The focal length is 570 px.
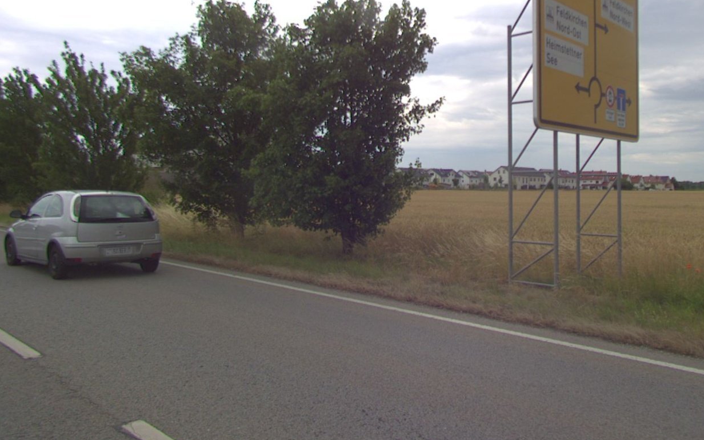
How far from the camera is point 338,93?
11001mm

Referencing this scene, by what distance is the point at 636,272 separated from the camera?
9304 mm

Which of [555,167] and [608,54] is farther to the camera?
[608,54]

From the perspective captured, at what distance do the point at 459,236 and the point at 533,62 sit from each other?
852cm

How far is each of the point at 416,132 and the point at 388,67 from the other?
169 centimetres

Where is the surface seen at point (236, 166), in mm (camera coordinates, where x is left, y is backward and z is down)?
(2921, -15003, -1361)

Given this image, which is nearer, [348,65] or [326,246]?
[348,65]

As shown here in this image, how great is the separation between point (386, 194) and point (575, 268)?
3985mm

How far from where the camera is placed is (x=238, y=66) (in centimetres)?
1406

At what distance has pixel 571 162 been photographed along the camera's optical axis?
945 cm

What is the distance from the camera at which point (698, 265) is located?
32.3 ft

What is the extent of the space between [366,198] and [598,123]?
4.74m

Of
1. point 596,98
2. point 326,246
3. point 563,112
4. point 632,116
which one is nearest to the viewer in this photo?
point 563,112

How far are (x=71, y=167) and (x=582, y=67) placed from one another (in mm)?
20522

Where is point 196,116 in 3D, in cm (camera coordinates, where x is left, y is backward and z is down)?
(424, -1618, -279)

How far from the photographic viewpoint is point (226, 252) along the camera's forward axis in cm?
1208

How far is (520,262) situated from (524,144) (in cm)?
264

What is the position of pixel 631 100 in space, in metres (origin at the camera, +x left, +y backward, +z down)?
(-4.80, -9.19, -1.98)

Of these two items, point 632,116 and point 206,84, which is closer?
point 632,116

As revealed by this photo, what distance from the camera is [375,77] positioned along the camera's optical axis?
11.5 m

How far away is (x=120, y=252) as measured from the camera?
842cm

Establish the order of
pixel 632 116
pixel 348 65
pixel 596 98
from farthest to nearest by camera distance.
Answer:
1. pixel 348 65
2. pixel 632 116
3. pixel 596 98

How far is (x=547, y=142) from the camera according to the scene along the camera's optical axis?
7.62 metres
